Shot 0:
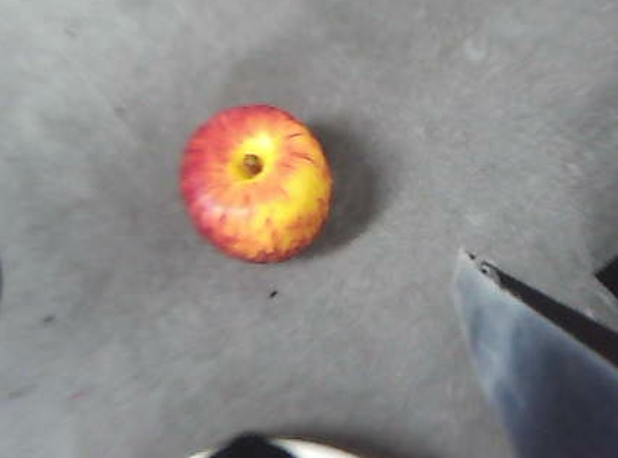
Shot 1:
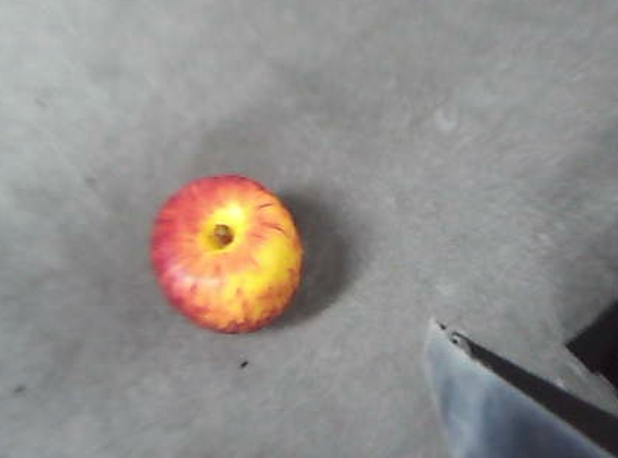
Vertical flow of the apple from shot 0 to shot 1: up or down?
down

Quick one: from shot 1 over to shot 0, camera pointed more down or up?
down

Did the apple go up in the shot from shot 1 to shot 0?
yes

